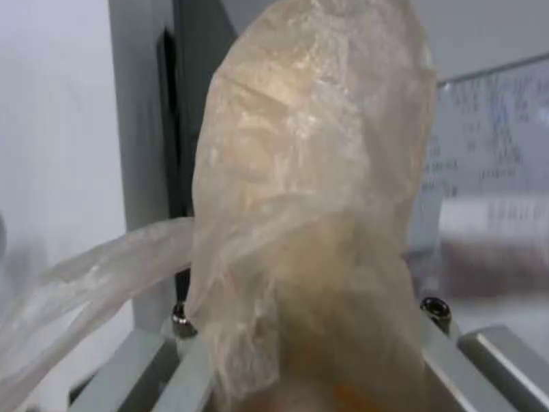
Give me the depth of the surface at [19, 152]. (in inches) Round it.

About 36 in from the camera.

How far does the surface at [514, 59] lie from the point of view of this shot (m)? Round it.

The camera is 2.58 m from the surface at [514, 59].

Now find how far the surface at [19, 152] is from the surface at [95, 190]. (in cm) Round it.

My estimate is 26 cm.

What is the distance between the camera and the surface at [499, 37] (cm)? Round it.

Depth: 260 cm.

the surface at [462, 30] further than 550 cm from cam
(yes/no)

no

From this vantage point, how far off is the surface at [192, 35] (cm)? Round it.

It's roughly 90 cm from the lens.

